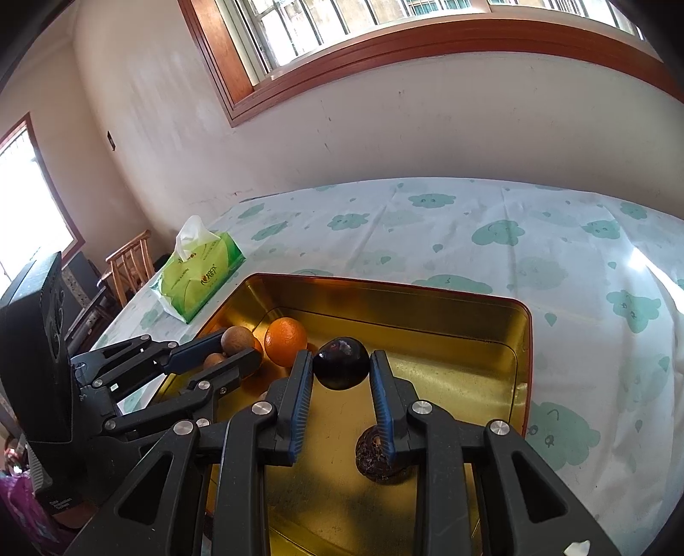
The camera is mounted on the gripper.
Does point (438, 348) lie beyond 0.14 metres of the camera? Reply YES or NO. YES
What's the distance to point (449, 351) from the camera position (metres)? I'd estimate 0.173 metres.
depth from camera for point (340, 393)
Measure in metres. 0.180 metres.
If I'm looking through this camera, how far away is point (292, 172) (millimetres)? Roughly 716 millimetres from the viewpoint.
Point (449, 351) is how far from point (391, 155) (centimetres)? Roughly 49.0 centimetres in a straight line.
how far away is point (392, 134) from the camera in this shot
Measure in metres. Approximately 0.483 metres.
